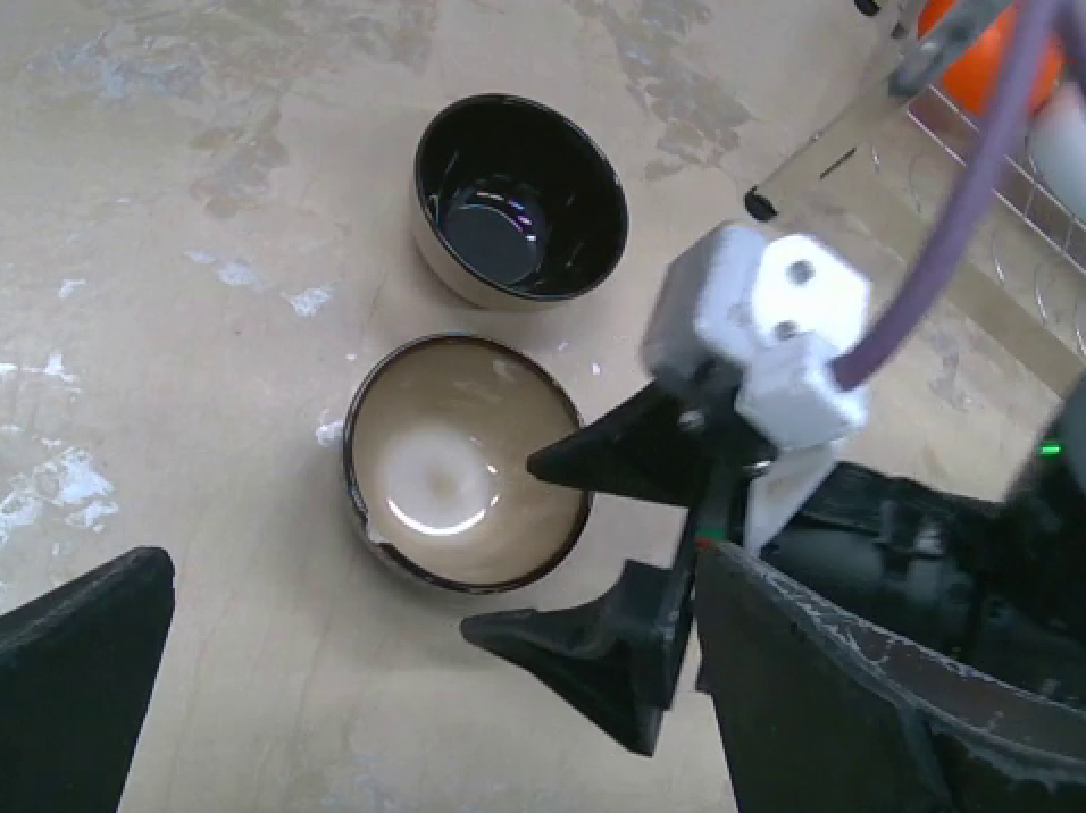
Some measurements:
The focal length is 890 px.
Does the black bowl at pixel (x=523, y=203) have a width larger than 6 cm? yes
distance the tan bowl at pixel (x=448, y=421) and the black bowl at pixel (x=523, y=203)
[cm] approximately 13.5 cm
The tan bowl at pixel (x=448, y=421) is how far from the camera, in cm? approximately 41.5 cm
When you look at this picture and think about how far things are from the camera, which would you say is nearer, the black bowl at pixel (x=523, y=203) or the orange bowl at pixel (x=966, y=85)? the black bowl
